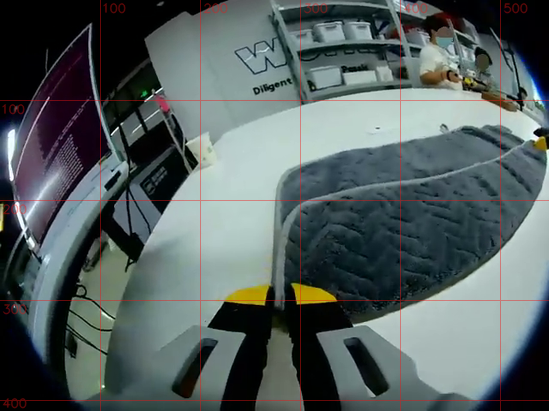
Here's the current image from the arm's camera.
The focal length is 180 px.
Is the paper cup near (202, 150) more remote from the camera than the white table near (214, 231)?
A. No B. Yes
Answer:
B.
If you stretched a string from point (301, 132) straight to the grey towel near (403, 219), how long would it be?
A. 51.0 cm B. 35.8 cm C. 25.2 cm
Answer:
B.
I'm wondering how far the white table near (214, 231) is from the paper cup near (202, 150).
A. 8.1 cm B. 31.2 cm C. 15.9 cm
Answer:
B.
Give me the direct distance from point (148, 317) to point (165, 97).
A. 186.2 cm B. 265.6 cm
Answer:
B.
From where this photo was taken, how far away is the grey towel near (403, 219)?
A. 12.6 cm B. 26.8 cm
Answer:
A.
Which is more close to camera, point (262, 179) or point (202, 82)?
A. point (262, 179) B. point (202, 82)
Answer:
A.
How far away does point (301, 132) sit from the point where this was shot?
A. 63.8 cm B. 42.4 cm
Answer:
B.
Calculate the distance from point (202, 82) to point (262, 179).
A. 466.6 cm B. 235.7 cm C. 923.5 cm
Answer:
B.
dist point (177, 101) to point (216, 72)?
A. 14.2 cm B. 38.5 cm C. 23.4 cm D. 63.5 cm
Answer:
D.
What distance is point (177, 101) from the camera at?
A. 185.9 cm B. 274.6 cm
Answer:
A.
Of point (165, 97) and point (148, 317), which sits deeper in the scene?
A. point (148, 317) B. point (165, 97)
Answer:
B.
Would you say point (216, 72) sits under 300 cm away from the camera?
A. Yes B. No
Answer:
A.
